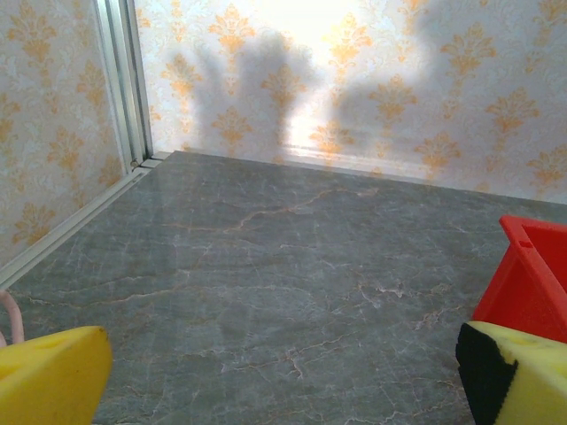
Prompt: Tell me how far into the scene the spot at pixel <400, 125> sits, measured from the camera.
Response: About 0.453 m.

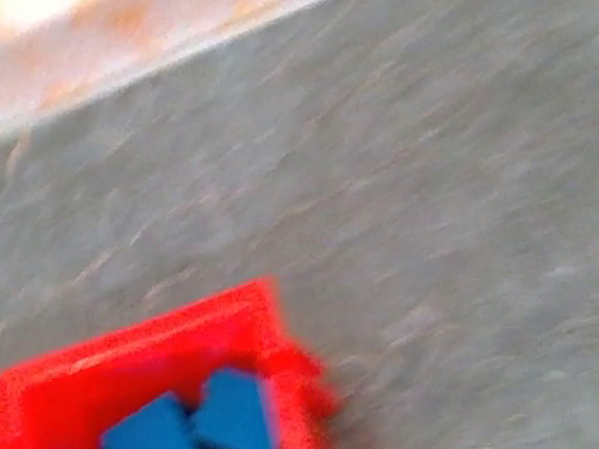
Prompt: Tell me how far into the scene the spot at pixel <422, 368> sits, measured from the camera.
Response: About 0.305 m.

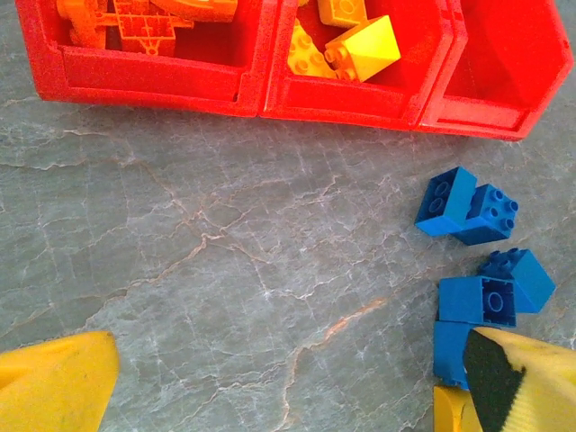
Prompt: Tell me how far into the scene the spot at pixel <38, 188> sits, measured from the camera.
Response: About 0.197 m.

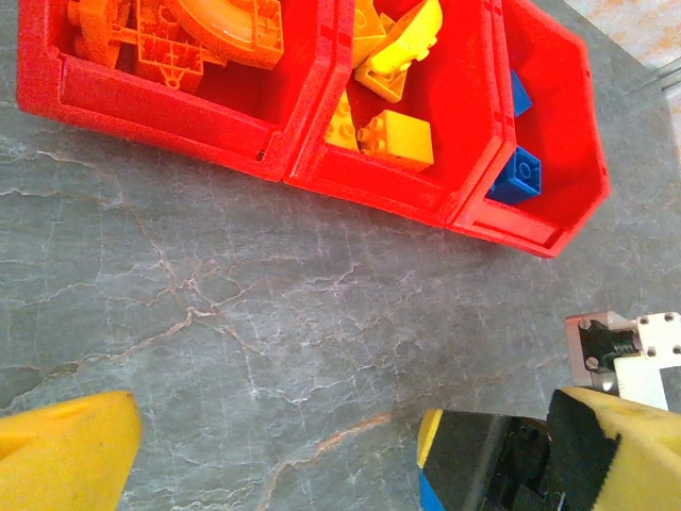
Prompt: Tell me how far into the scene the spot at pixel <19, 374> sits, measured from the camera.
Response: About 0.174 m.

